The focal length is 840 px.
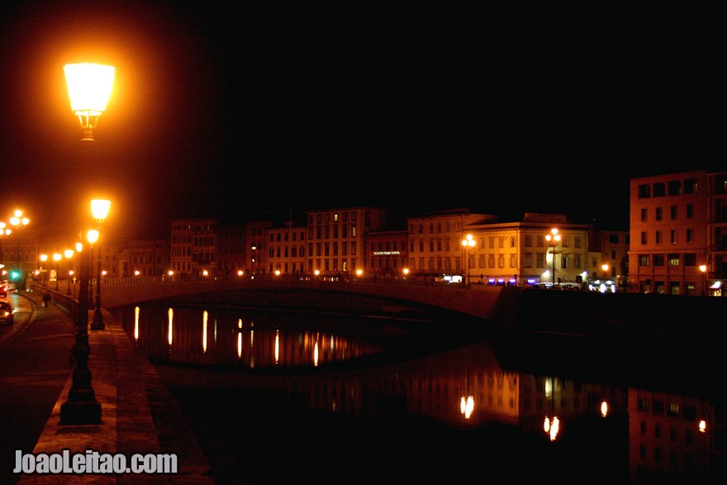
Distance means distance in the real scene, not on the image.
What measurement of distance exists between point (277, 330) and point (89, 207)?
157 ft

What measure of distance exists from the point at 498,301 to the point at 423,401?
26255 mm

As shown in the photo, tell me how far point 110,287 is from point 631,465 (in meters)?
41.9

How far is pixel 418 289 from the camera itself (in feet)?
197

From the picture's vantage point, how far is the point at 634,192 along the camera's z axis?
6531 cm

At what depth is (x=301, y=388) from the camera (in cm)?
3362

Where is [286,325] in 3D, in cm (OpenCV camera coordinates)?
(-604, 646, 6550)

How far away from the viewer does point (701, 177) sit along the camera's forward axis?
2323 inches

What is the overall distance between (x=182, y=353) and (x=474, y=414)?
822 inches

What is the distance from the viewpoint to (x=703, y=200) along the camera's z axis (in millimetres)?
58844

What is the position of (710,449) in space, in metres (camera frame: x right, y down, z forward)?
(9.65, 5.76, 23.25)

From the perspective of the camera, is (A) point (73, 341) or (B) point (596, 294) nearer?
(A) point (73, 341)

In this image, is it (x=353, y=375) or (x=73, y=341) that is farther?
(x=353, y=375)

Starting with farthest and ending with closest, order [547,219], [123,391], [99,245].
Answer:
[547,219], [99,245], [123,391]

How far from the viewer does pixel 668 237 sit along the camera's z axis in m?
61.7

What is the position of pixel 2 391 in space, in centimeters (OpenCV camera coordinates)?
(-734, 302, 1700)

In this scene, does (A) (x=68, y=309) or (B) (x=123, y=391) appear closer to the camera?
(B) (x=123, y=391)

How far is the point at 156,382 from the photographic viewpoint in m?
21.0

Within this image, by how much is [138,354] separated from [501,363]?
2018cm

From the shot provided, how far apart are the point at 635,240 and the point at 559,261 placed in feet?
36.2

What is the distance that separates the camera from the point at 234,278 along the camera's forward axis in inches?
2822

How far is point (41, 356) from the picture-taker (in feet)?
77.5

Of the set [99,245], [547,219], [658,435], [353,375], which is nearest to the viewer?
[658,435]
